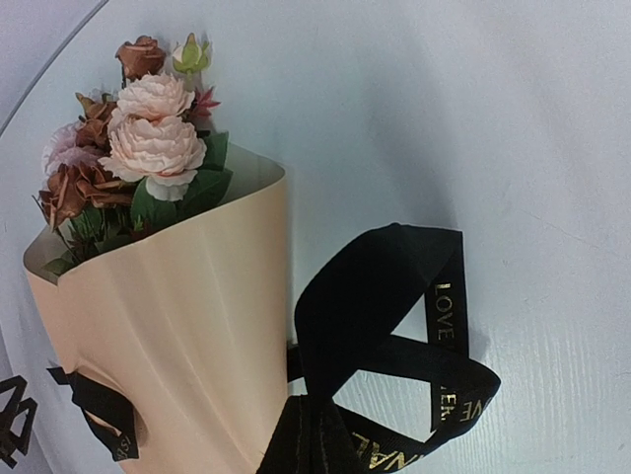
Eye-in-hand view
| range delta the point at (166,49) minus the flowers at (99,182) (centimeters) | 4.7 |
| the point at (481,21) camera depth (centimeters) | 16.8 |
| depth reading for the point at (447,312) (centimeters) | 18.5 |
